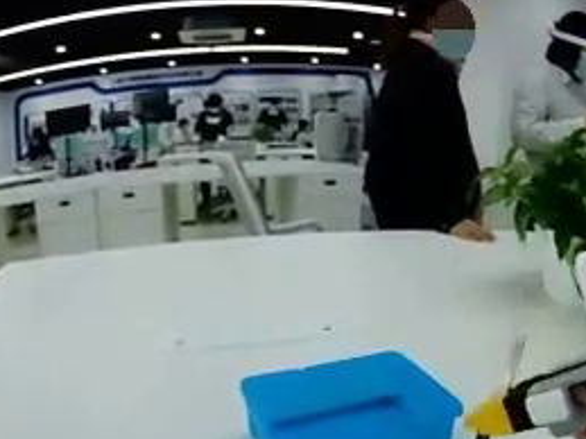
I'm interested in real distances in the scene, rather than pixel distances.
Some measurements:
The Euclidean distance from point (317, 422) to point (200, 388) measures 0.146 m.
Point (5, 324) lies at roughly 0.675 m from the camera.
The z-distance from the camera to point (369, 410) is 0.439 m.
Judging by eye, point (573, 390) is 0.242 m from the camera.
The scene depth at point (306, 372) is 0.428 m.
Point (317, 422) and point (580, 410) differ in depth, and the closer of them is point (580, 410).
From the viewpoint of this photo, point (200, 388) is 0.494 m away.
